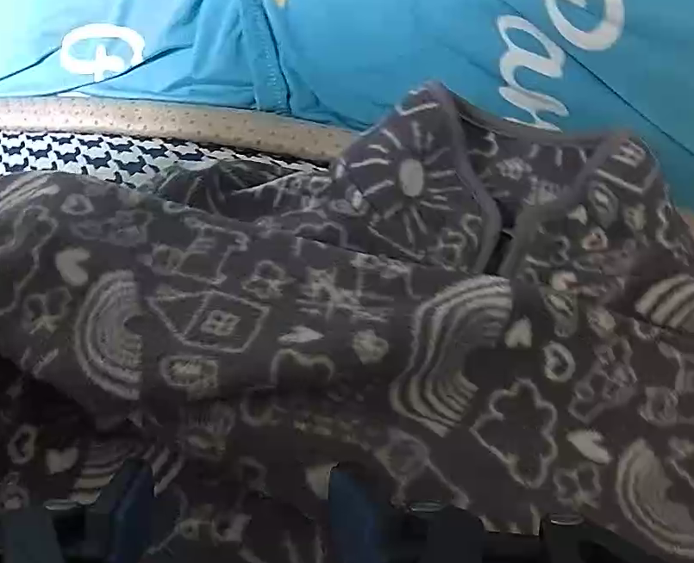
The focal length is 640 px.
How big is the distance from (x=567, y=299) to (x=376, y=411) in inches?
3.74

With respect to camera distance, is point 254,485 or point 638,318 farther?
point 638,318

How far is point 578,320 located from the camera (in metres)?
0.226

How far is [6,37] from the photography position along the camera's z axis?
0.409m

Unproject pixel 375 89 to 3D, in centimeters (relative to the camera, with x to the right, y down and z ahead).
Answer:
(1.8, -10.7, 34.8)

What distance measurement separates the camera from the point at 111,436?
18.1 cm

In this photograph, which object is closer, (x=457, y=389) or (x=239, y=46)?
(x=457, y=389)

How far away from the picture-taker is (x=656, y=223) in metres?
0.240

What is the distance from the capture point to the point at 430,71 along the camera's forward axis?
1.111 ft

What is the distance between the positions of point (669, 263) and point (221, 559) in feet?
0.649

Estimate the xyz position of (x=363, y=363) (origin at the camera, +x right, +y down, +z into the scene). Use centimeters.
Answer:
(0.5, 2.4, 19.1)

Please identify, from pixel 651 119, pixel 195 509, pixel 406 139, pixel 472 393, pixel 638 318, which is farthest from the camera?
pixel 651 119

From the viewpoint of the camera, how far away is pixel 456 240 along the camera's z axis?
25.6 centimetres

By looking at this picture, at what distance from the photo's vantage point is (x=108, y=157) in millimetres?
349

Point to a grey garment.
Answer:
(320, 330)

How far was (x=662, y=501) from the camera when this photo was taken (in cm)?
16.7

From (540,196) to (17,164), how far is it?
293 millimetres

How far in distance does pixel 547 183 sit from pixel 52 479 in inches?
9.77
